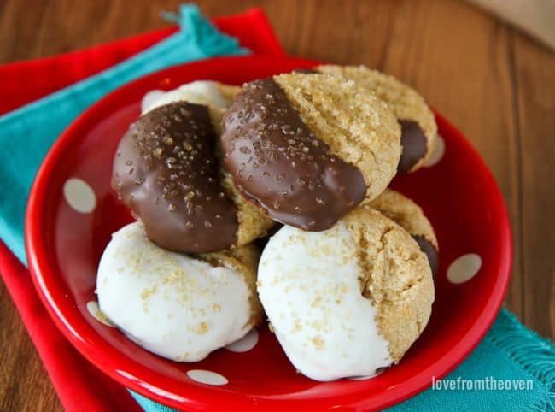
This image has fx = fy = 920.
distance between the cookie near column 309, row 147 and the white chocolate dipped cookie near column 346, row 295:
48 mm.
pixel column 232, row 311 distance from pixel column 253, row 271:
18 mm.
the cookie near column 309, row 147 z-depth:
290 mm.
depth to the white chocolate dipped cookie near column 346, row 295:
290 mm.
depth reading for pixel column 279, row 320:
295 mm.
